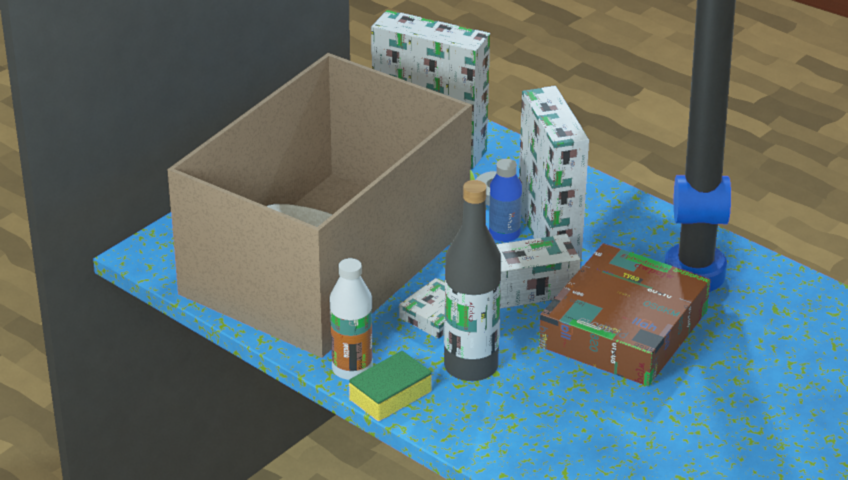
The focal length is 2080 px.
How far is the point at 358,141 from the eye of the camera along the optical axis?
126.34 inches

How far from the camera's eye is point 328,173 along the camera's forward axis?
327.0cm

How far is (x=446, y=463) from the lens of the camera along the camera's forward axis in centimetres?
274.4

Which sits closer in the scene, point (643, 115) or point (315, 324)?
point (315, 324)

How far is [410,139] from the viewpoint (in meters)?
3.142

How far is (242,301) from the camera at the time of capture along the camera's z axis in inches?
116.37

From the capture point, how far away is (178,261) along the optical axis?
2994 millimetres

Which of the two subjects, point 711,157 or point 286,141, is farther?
point 286,141

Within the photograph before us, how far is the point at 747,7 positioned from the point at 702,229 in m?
2.414

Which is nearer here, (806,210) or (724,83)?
(724,83)

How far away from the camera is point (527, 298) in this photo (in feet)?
9.878

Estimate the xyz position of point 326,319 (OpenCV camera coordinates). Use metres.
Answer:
(-0.135, 0.110, 2.889)

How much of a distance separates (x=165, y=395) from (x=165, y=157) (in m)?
0.471

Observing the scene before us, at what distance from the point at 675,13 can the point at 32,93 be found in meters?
2.566

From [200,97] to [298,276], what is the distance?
57.8 cm

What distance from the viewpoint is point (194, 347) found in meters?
3.580

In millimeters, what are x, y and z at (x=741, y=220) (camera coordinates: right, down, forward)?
(693, -43, 4543)

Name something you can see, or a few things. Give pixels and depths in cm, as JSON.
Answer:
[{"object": "bottle", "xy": [472, 293], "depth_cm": 278.7}, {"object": "sponge", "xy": [390, 385], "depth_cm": 281.3}]
